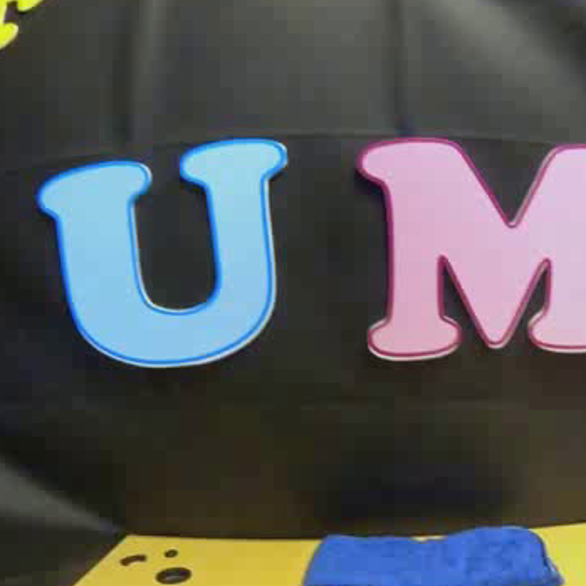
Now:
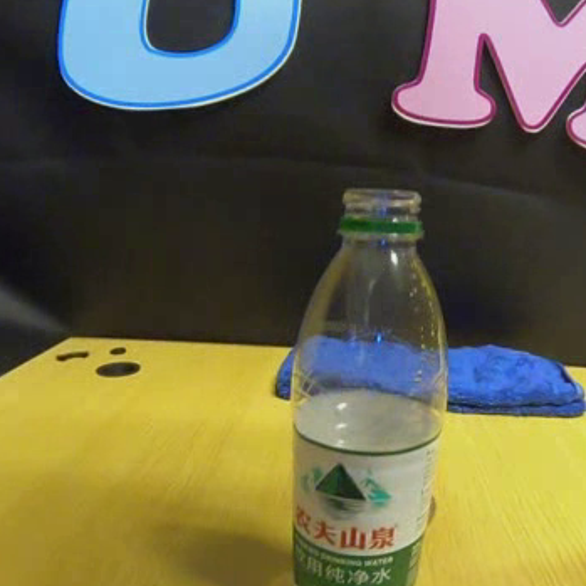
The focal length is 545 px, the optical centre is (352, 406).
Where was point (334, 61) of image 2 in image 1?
[310, 290]
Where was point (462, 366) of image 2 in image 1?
[457, 556]
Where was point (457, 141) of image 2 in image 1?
[431, 364]
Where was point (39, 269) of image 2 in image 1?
[89, 481]
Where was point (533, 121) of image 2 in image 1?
[496, 337]
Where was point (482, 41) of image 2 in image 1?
[441, 263]
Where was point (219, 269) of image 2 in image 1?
[245, 486]
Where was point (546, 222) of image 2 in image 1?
[519, 418]
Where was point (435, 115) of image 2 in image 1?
[408, 349]
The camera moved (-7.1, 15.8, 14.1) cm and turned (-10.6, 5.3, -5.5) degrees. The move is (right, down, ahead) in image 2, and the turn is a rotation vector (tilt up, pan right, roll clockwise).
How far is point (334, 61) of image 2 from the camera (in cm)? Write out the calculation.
In image 1: (310, 290)
Lens distortion: too large to triangulate
Depth by eye ≈ 48.2 cm
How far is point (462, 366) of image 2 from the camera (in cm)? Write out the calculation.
In image 1: (457, 556)
Lens distortion: too large to triangulate
Depth by eye ≈ 62.0 cm
